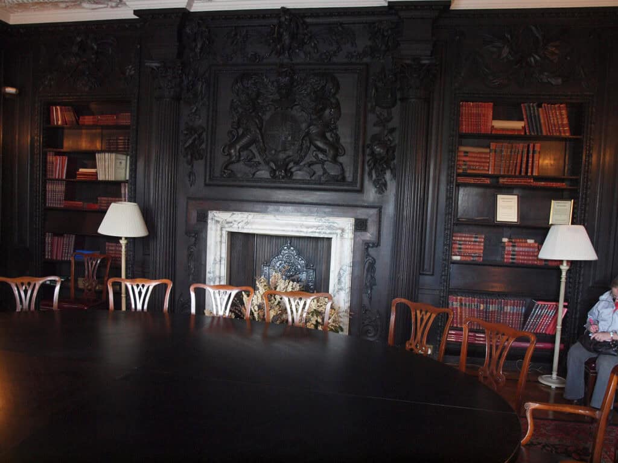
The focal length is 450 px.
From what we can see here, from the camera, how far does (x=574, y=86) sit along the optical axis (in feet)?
12.4

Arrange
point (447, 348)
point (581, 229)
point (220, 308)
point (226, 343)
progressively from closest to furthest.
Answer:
point (226, 343), point (220, 308), point (581, 229), point (447, 348)

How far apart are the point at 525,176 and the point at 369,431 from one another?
10.7ft

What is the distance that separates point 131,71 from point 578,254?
431 cm

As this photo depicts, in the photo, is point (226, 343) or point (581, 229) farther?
point (581, 229)

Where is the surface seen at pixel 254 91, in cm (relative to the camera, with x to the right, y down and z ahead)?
(-50, -131, 418)

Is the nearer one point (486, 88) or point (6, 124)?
point (486, 88)

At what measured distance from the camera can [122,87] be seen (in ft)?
14.5

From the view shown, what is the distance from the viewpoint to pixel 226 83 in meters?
4.25

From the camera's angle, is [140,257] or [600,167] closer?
[600,167]

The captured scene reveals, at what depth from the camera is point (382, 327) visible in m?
4.02

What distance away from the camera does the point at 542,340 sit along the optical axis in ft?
13.3

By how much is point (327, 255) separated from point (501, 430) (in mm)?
2932

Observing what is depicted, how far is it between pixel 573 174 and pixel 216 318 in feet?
11.0

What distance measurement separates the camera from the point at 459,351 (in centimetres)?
415

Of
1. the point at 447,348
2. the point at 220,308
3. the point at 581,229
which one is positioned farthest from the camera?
the point at 447,348

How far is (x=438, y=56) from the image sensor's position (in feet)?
12.8

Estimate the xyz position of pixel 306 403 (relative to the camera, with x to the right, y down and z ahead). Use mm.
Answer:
(-7, 585, 1519)

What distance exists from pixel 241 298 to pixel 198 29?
2.61m

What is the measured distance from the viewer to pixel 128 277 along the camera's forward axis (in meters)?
4.57

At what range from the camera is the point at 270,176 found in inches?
165

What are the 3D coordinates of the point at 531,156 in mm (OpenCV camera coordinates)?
(1950, -659, 3924)

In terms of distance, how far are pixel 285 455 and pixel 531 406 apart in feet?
2.95
